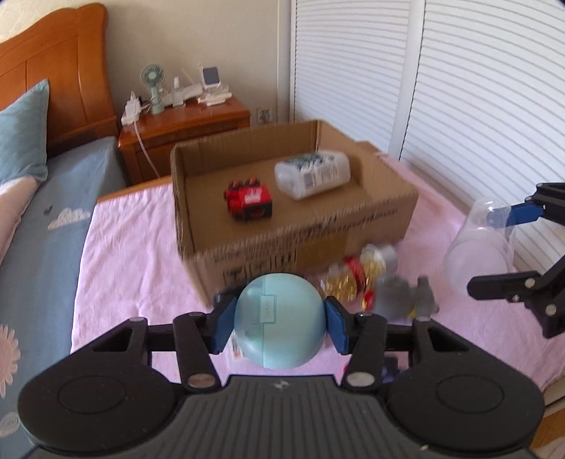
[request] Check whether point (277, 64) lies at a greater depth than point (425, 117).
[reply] Yes
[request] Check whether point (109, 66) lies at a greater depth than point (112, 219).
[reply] Yes
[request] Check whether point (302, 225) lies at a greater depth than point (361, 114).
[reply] No
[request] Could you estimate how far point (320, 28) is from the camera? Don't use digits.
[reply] Eight hundred fifty-seven millimetres
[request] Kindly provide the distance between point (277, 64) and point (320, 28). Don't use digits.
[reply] Three hundred fifty-eight millimetres
